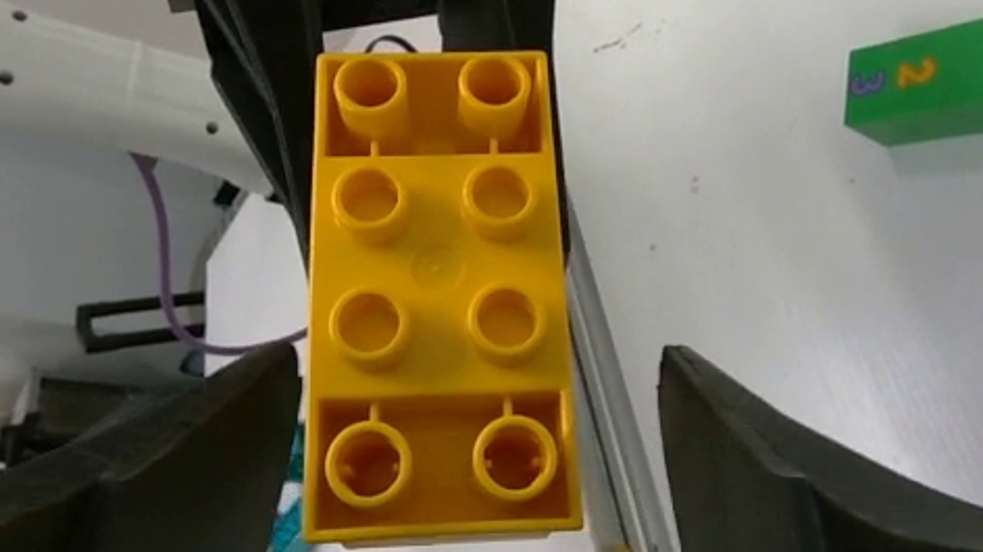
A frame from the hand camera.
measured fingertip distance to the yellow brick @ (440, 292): 54 millimeters
